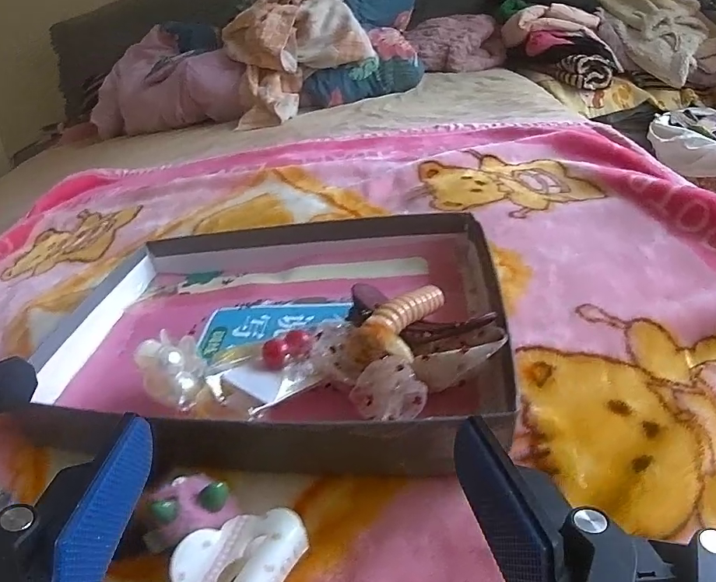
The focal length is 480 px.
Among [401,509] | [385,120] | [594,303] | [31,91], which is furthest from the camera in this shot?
[31,91]

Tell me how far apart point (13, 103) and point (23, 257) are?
98.83 inches

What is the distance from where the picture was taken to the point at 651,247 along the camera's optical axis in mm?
370

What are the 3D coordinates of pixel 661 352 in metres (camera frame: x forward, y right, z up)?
(0.264, 0.198, -0.038)

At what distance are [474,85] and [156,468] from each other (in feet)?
4.161

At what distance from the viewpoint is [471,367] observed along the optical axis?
0.749ft

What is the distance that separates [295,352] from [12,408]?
15.3 centimetres

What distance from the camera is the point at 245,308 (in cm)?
36.1

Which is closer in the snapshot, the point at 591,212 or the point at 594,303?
the point at 594,303

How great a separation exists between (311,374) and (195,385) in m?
0.069

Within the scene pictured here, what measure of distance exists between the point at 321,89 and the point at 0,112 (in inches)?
94.88

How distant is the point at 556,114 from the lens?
2.846ft

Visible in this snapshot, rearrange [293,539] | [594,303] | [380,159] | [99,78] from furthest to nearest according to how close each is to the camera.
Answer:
[99,78]
[380,159]
[594,303]
[293,539]

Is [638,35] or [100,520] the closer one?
[100,520]

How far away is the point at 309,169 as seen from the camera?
64.5 cm

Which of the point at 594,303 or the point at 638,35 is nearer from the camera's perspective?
the point at 594,303

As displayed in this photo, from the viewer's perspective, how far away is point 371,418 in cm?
21.2

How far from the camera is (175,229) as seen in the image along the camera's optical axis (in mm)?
545

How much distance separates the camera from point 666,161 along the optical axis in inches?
45.05

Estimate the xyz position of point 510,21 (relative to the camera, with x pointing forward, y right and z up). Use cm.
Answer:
(145.2, 56.7, 95.3)

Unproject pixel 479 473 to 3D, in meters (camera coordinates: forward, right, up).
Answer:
(0.100, 0.028, -0.041)

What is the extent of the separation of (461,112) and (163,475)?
93.6cm

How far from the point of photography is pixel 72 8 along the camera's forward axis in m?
1.921
